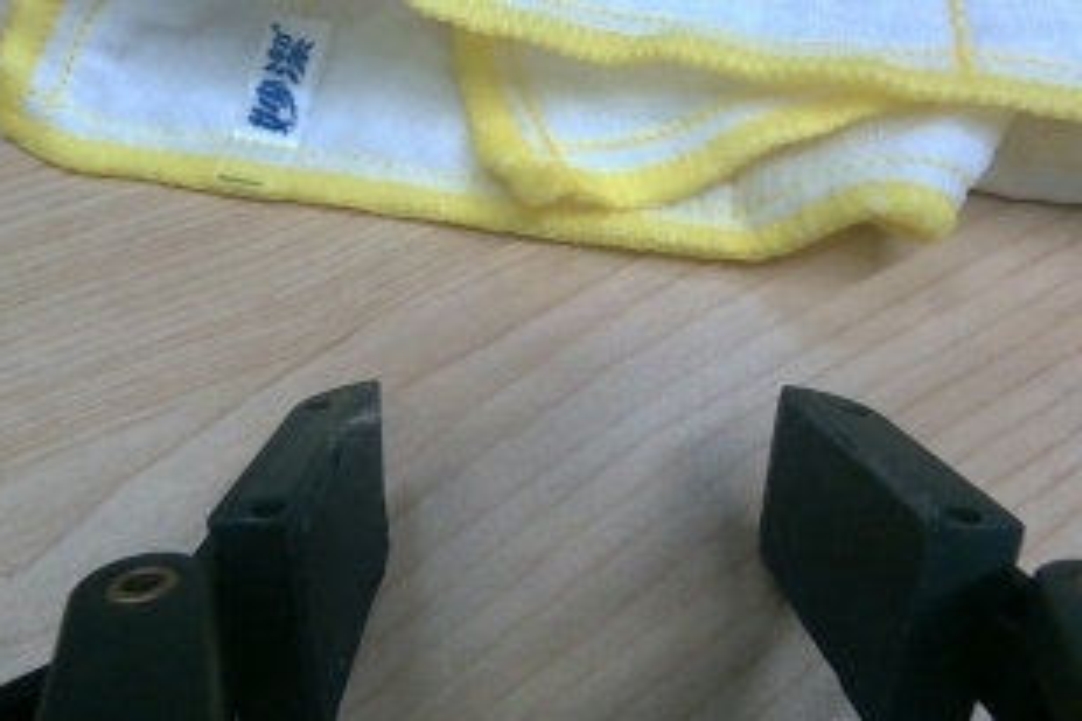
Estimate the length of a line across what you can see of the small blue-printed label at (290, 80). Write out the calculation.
Real span: about 1.1 cm
Opposite edges: (261, 72), (315, 88)
Apparent span = sqrt((315 - 261)^2 + (88 - 72)^2) = 56 px
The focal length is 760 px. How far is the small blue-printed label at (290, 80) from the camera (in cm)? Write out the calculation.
Distance = focal length * real span / apparent span = 760 * 1.1 / 56 = 14.9 cm
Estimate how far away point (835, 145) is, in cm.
12.3
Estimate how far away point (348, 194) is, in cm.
13.7
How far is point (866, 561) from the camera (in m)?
0.073
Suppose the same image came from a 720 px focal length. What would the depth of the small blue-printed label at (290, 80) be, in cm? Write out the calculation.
Distance = focal length * real span / apparent span = 720 * 1.1 / 56 = 14.1 cm
